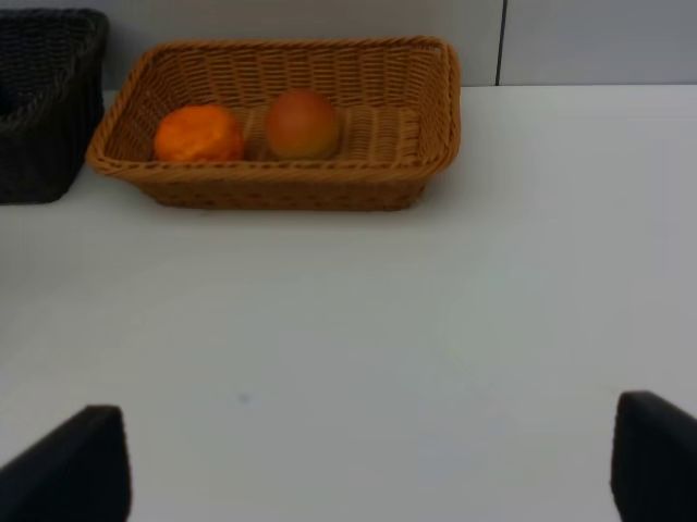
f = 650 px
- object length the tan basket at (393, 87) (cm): 29.2
